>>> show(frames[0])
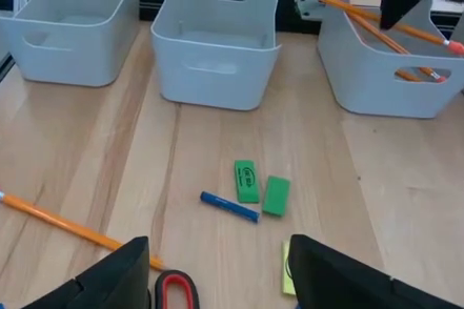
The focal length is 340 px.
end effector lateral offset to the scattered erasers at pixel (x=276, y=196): 7.3 centimetres to the right
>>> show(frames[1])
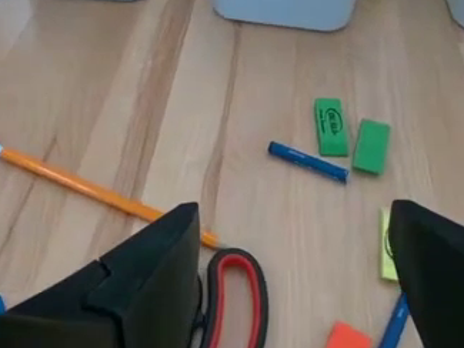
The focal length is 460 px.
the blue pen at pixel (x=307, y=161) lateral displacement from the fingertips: 2.8 centimetres to the right
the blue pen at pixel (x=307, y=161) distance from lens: 30.7 centimetres
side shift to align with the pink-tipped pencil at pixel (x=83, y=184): 11.5 centimetres to the left
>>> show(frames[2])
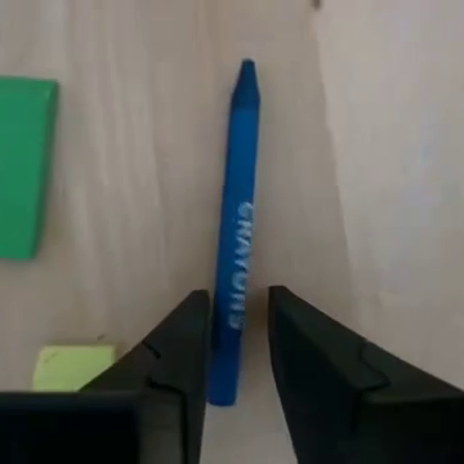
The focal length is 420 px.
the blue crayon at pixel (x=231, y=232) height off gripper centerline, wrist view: 2.0 centimetres up
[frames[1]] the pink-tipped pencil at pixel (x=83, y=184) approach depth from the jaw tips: 16.5 centimetres
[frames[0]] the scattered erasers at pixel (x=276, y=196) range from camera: 31.6 centimetres
